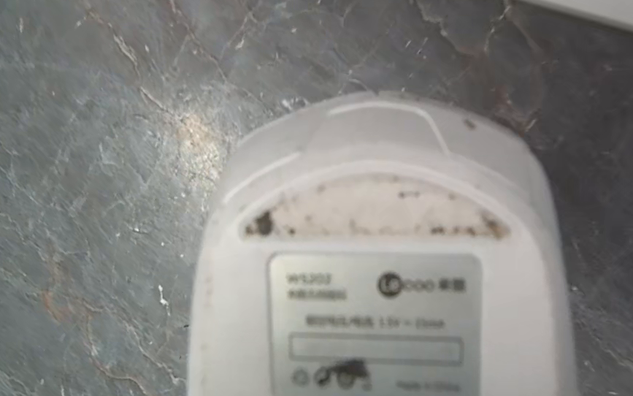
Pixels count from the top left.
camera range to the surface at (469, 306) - 66 millimeters
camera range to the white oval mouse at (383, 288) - 68 millimeters
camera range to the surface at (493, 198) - 64 millimeters
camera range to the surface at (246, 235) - 72 millimeters
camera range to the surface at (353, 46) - 177 millimeters
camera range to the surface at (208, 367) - 74 millimeters
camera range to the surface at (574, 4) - 145 millimeters
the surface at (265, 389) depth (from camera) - 73 millimeters
